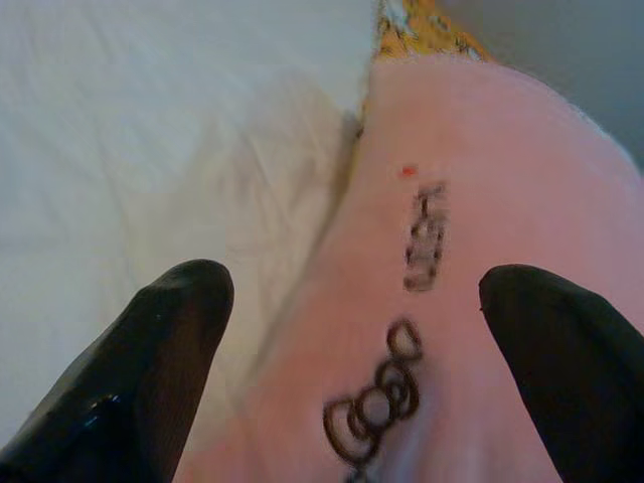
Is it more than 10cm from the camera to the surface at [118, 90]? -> Yes
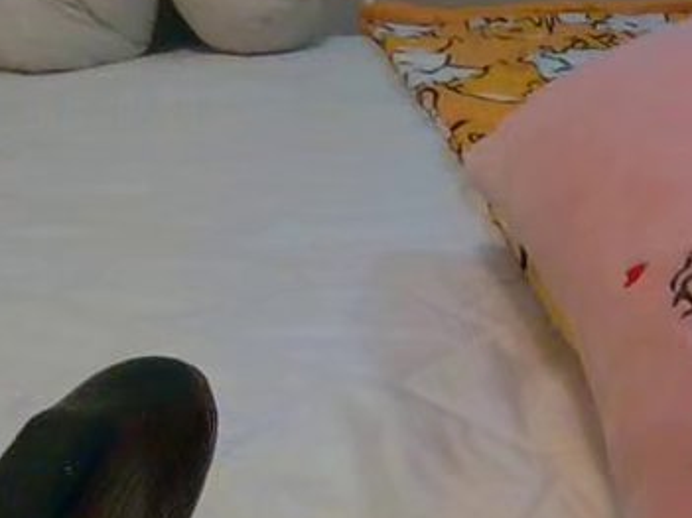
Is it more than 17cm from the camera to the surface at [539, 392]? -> Yes
